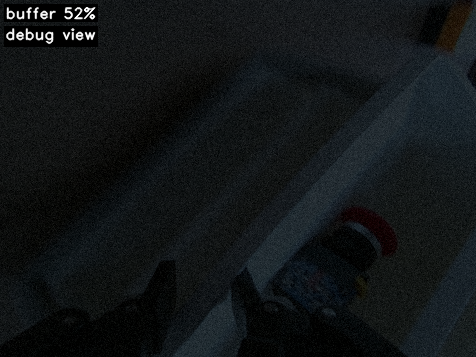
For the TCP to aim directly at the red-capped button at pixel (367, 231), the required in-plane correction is ten centimetres right and one centimetre up.
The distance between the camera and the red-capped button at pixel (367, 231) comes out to twenty centimetres.
